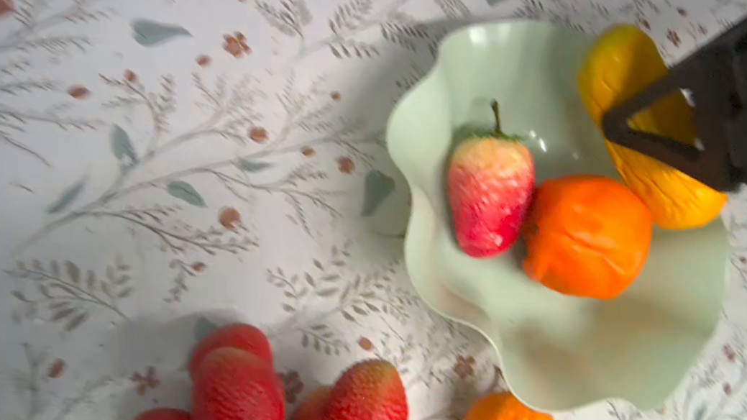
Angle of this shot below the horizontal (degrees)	64
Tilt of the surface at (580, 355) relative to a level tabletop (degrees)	61
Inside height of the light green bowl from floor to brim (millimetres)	58
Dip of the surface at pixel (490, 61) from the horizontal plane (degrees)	51
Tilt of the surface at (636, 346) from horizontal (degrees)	61
